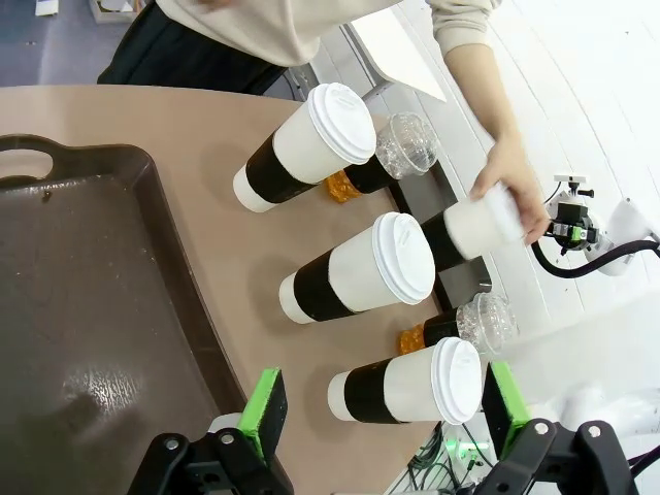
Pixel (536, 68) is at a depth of 43.6 in.
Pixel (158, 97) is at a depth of 15.8 in.
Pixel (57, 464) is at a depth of 7.5 in.
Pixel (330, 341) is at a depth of 18.1 in.
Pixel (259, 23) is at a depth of 19.6 in.
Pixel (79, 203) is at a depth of 11.2 in.
